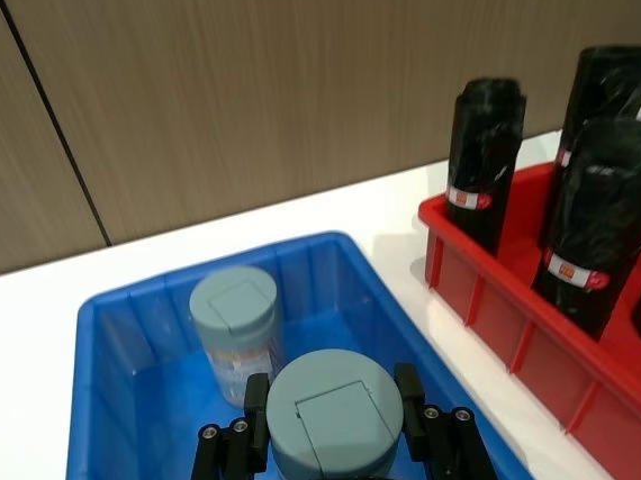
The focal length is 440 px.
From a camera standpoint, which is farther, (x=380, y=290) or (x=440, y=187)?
(x=440, y=187)

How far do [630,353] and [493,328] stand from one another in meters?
0.093

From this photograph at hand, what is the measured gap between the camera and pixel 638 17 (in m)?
0.542

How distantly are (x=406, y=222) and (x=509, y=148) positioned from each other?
7.12 inches

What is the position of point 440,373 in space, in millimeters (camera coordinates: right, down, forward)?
(57, 64, 211)

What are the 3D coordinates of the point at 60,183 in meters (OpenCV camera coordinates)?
(-0.230, -0.050, 0.385)

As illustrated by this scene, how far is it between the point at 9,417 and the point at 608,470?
1.189 ft

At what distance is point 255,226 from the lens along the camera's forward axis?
0.451 metres

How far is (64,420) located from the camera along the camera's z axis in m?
0.282

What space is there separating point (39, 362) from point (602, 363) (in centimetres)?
35.9

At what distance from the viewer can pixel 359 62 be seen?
434 mm

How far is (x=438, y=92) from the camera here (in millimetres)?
489

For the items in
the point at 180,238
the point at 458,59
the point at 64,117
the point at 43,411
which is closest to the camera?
the point at 43,411

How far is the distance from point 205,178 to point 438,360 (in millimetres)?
303

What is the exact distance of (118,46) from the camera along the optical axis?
0.347 m

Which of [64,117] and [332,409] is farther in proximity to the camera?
[64,117]

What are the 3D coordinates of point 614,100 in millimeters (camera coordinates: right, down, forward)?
(195, -93, 294)

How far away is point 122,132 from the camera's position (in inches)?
15.05

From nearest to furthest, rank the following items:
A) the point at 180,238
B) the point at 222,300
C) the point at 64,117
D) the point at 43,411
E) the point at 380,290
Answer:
the point at 222,300 → the point at 380,290 → the point at 43,411 → the point at 64,117 → the point at 180,238

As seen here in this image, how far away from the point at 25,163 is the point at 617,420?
17.65 inches

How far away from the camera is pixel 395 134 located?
49.7cm

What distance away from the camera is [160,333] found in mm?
287
